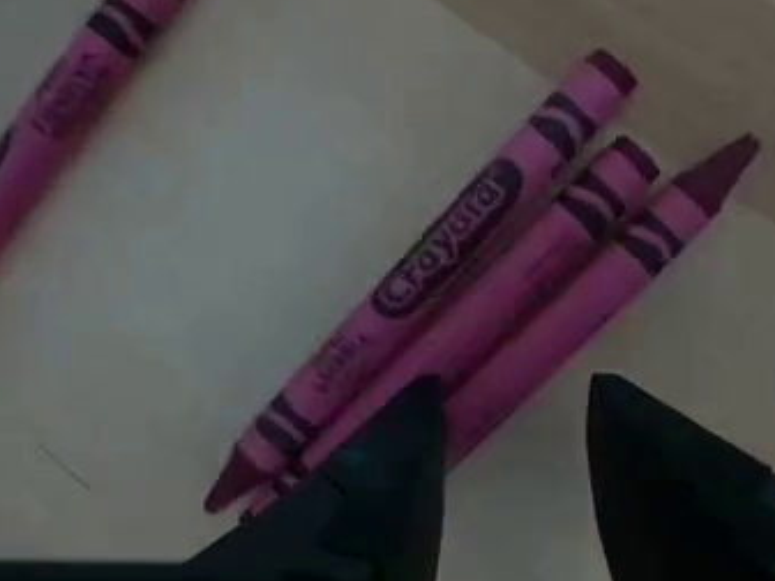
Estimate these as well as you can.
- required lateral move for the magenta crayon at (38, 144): left
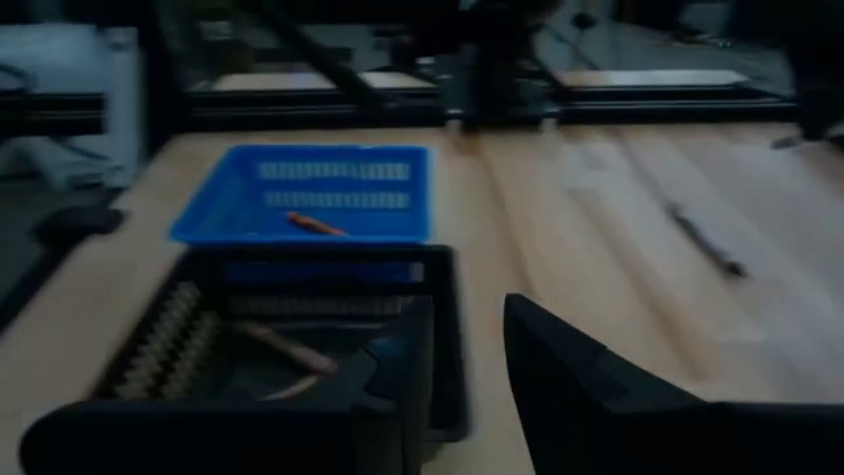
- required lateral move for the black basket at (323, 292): left
